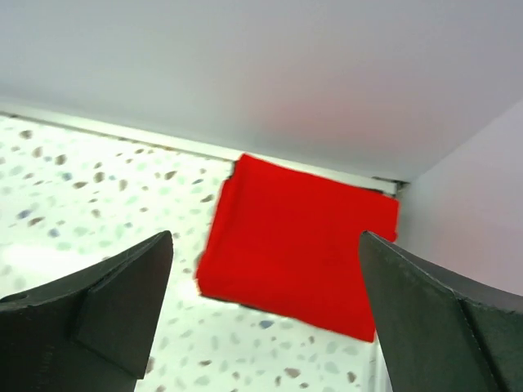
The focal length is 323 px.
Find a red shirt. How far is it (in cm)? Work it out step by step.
Pixel: (298, 244)
Edges: (282, 315), (321, 176)
Apparent span = √((321 - 282)² + (315 - 176)²) = 144 px
True span ≈ 21.9 cm
Distance = focal length × true span / apparent span = 323 × 21.9 / 144 = 49.1 cm
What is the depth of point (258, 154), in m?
0.547
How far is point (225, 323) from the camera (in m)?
0.455
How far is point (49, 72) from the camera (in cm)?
44.0
